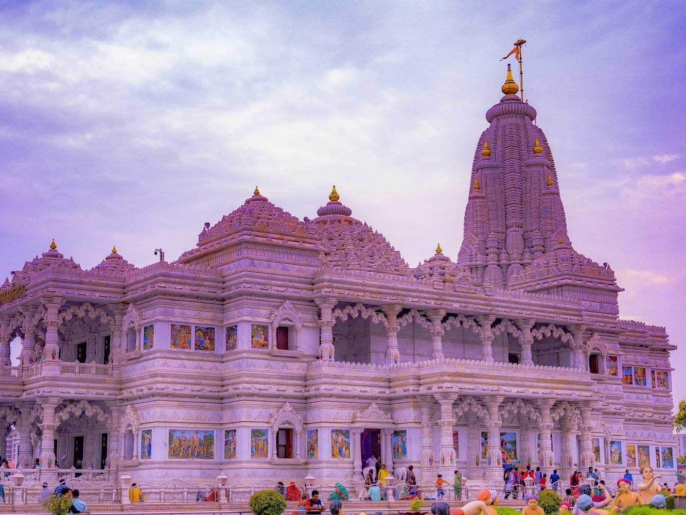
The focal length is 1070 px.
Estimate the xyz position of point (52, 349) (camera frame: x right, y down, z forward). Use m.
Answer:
(-12.23, 3.89, 45.16)

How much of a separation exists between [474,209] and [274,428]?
28.3 meters

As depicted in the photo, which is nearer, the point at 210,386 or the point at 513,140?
the point at 210,386

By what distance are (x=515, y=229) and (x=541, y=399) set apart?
20.8 m

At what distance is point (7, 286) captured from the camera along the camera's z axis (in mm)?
49717

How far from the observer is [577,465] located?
5168cm

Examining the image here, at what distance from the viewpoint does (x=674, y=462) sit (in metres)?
63.2

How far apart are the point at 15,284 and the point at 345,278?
49.0 ft

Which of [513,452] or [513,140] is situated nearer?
[513,452]

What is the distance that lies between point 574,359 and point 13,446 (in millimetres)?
33262

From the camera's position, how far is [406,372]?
46718 mm

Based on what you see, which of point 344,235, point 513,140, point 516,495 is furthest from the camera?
point 513,140

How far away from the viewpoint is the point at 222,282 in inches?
1843

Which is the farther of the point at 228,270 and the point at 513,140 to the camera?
the point at 513,140

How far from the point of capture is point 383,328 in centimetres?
5037

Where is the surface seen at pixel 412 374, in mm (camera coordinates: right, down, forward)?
(3013, 5041, 46315)

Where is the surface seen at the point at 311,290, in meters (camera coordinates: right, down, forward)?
(-1.41, 1.47, 47.55)

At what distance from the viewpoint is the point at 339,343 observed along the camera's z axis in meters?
51.4

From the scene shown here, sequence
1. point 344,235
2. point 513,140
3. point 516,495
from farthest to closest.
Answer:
point 513,140 → point 344,235 → point 516,495

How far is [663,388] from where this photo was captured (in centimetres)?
6451

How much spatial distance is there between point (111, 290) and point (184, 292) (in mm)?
3850

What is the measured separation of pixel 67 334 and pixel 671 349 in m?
36.0

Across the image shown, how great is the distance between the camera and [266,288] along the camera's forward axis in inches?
1816
